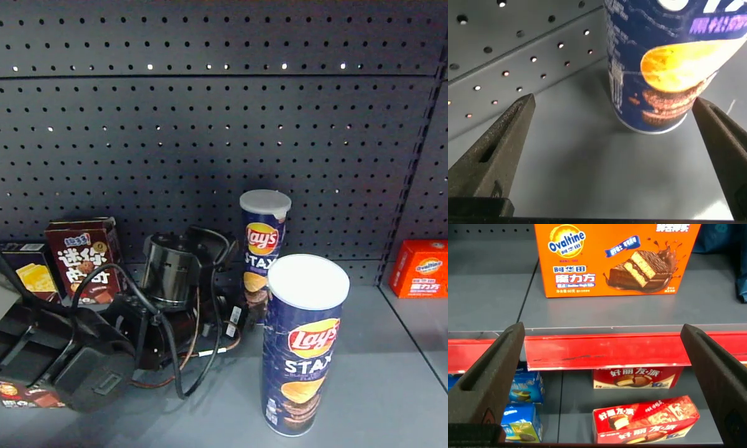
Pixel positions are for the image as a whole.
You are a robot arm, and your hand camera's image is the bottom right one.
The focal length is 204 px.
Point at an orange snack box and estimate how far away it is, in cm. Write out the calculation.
Position in the image: (616, 258)
Opposite edges: (540, 261), (688, 261)
Size in the image = 688 - 540 = 148 px
Actual size ≈ 18.5 cm
Depth = focal length · actual size / size in the image = 204 · 18.5 / 148 = 25.5 cm
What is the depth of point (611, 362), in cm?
24.4
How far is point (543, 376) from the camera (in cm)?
66.6
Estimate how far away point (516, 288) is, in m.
0.297
